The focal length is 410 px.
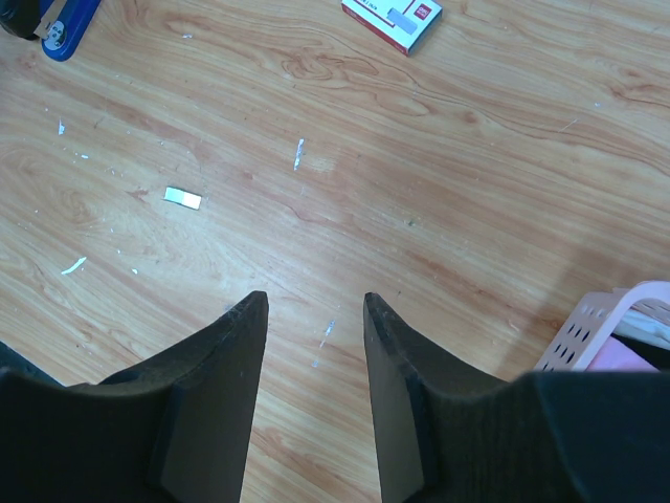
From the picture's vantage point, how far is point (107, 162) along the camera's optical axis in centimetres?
38.6

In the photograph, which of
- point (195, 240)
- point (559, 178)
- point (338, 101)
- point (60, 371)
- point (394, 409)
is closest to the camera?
point (394, 409)

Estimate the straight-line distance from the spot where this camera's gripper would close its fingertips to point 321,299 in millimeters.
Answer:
181

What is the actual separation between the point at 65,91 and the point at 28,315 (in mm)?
228

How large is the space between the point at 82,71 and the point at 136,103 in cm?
7.5

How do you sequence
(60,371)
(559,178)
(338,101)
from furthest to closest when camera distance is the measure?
(60,371) → (338,101) → (559,178)

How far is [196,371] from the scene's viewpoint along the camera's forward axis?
0.258ft

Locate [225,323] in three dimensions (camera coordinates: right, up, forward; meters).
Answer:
(-0.029, -0.020, 0.112)

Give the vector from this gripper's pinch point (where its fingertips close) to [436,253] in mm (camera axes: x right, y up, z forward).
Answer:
(85, 16, 158)

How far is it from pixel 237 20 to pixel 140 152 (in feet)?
0.482

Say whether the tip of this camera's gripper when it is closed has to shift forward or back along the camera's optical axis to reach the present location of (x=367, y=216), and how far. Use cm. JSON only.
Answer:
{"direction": "forward", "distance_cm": 17.2}

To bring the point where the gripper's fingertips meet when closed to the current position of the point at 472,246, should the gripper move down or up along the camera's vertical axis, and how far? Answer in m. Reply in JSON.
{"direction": "up", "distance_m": 0.021}

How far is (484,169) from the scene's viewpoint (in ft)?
0.981

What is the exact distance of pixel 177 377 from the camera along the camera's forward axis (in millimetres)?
73

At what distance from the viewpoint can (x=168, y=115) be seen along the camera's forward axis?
370 millimetres

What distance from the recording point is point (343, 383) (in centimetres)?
32.3

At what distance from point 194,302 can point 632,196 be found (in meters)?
0.347

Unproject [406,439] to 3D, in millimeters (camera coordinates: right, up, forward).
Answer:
(13, -32, 69)

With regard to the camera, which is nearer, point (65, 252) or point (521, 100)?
point (521, 100)

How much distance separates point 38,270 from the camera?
0.406 m

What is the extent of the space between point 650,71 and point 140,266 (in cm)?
42.7

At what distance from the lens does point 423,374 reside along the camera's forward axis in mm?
77

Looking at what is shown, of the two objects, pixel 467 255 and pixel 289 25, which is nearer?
pixel 467 255

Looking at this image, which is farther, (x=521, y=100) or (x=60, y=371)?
(x=60, y=371)

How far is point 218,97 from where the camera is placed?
0.356 meters

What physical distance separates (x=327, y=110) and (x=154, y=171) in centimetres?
16.9

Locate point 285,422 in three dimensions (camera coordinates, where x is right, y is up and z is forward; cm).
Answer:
(-3.9, -14.3, 33.5)
